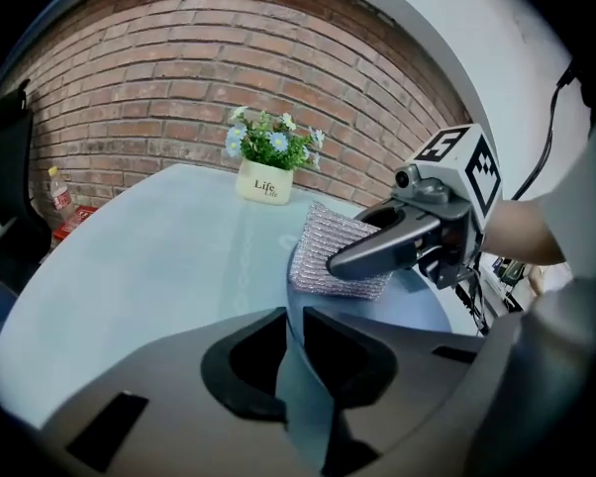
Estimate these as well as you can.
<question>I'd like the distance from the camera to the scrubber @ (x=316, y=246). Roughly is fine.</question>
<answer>13 cm or so.</answer>
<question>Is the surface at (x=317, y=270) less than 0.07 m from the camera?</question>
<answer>no</answer>
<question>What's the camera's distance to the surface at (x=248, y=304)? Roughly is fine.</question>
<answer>Looks like 13 cm.</answer>
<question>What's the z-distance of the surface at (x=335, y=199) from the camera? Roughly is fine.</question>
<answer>About 53 cm.</answer>
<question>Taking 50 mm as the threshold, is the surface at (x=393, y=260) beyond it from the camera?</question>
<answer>yes</answer>
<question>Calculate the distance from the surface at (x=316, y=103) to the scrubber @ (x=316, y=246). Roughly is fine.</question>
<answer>Roughly 44 cm.</answer>
